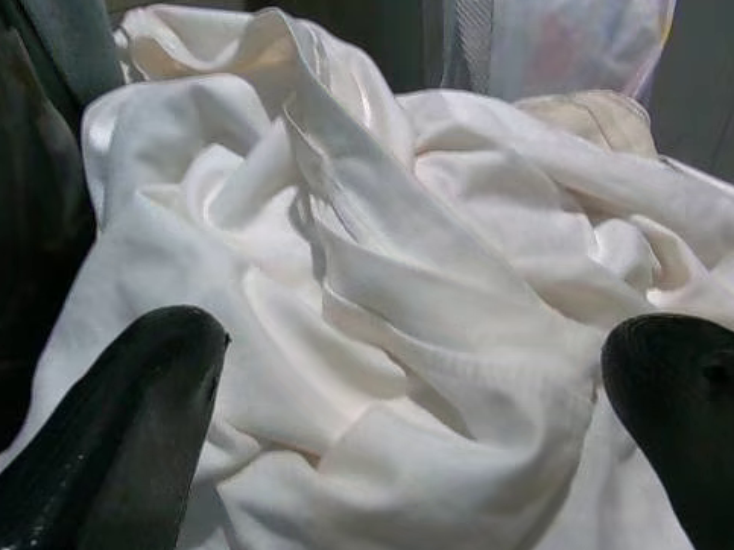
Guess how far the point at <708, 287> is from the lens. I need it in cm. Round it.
That's 22 centimetres.
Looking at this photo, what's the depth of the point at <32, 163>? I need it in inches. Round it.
Roughly 9 inches.
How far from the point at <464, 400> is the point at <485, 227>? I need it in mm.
Straight line: 59 millimetres.
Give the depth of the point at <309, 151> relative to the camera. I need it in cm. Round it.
Estimated at 20 centimetres.
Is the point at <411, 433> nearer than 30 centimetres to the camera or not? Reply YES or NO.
YES
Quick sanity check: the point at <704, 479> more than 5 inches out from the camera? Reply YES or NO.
NO
